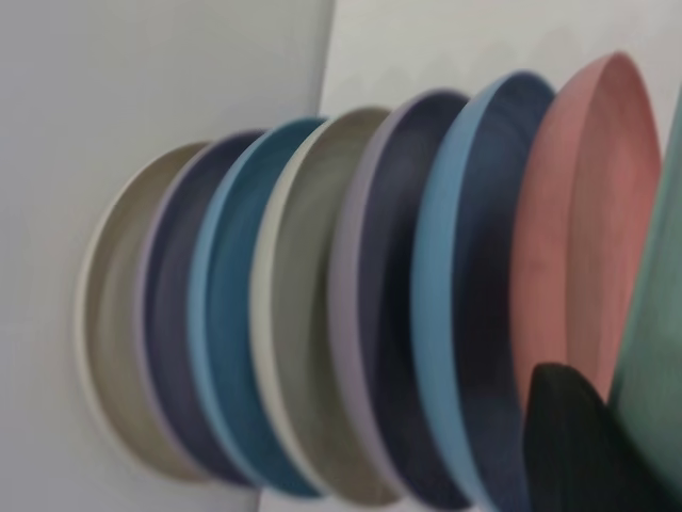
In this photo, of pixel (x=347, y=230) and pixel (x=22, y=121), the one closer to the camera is pixel (x=347, y=230).
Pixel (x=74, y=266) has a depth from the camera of 36.8 cm.
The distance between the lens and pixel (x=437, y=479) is 28.4 cm.
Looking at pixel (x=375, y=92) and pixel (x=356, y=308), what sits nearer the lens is pixel (x=356, y=308).
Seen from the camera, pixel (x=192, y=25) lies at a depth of 41.3 cm.
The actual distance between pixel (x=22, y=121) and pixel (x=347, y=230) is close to 20.0 cm.
